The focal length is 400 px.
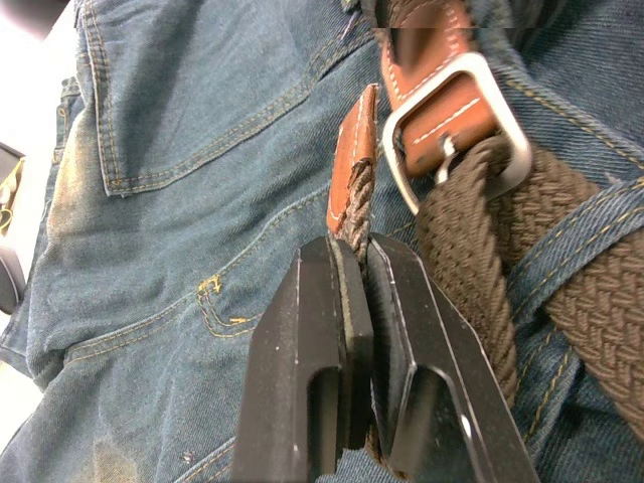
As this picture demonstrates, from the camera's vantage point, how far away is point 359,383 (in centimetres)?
6.5

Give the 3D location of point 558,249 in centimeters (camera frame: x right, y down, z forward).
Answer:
(5.5, 0.2, 9.1)

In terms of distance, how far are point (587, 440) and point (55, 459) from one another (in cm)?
30.4

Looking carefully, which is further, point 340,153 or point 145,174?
point 145,174

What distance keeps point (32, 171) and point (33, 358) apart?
0.281 meters

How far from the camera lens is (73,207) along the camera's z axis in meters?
0.249

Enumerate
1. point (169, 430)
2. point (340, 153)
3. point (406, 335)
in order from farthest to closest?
point (169, 430) > point (340, 153) > point (406, 335)

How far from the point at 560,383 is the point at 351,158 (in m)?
0.071

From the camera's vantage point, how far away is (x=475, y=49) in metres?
0.111

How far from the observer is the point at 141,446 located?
8.47 inches

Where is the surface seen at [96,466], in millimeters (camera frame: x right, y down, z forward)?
(-136, 137, 237)

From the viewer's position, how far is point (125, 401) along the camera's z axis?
9.02 inches

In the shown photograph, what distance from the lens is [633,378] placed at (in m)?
0.078

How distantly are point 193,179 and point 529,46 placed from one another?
0.184 m

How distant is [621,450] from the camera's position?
0.288 ft

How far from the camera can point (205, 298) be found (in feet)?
0.658

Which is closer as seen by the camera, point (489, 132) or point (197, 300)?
point (489, 132)

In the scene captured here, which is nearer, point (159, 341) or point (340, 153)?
point (340, 153)

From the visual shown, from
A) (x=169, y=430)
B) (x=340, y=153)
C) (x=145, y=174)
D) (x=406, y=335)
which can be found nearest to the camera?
(x=406, y=335)

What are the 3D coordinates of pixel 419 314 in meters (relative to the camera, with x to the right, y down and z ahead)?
(0.016, 0.012, 0.065)

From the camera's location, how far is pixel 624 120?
0.099m

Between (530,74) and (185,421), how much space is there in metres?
0.201

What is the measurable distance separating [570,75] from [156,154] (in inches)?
9.15
